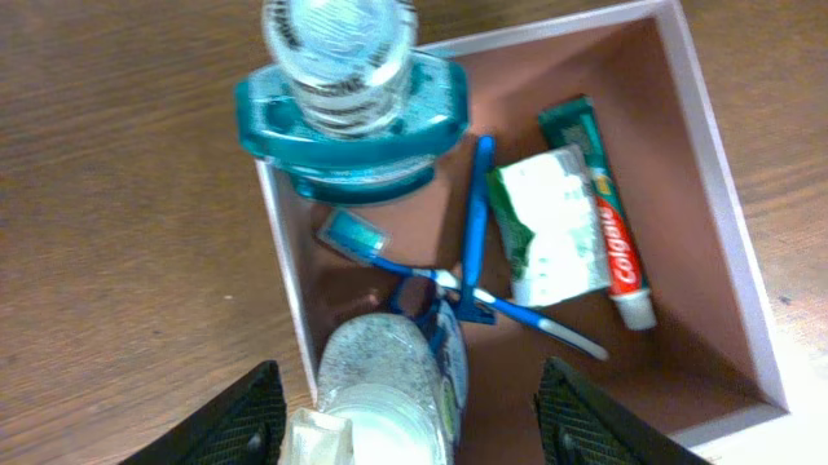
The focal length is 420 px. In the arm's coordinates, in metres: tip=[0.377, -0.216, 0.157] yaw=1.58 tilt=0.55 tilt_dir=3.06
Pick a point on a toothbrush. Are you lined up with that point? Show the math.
Toothbrush: at (470, 314)
Where the gripper would land: (398, 312)
Gap right in the picture ≈ 0.043 m
Gap up in the picture ≈ 0.000 m
Picture right, in the arm's axes = (cos(yaw), sin(yaw)) = (cos(1.58), sin(1.58)) = (-0.009, 1.000)
Picture up, in the arm's axes = (-sin(yaw), cos(yaw)) = (-1.000, -0.009)
Move = gap right × picture right + gap up × picture up = 0.043 × (-0.009, 1.000) + 0.000 × (-1.000, -0.009) = (0.000, 0.043) m
Target = tip + move = (0.377, -0.216) + (0.000, 0.043) = (0.377, -0.173) m
Distance to move = √(0.000² + 0.043²) = 0.043 m
Lined up (within 0.02 m)? 0.043 ≥ 0.02, so no
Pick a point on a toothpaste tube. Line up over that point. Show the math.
Toothpaste tube: at (567, 120)
Where the gripper would land: (398, 312)
Gap right in the picture ≈ 0.103 m
Gap up in the picture ≈ 0.120 m
Picture right, in the arm's axes = (cos(yaw), sin(yaw)) = (cos(1.58), sin(1.58)) = (-0.009, 1.000)
Picture up, in the arm's axes = (-sin(yaw), cos(yaw)) = (-1.000, -0.009)
Move = gap right × picture right + gap up × picture up = 0.103 × (-0.009, 1.000) + 0.120 × (-1.000, -0.009) = (-0.121, 0.102) m
Target = tip + move = (0.377, -0.216) + (-0.121, 0.102) = (0.256, -0.114) m
Distance to move = √((-0.121)² + 0.102²) = 0.158 m
Lined up before the move (within 0.02 m)? 0.158 ≥ 0.02, so no
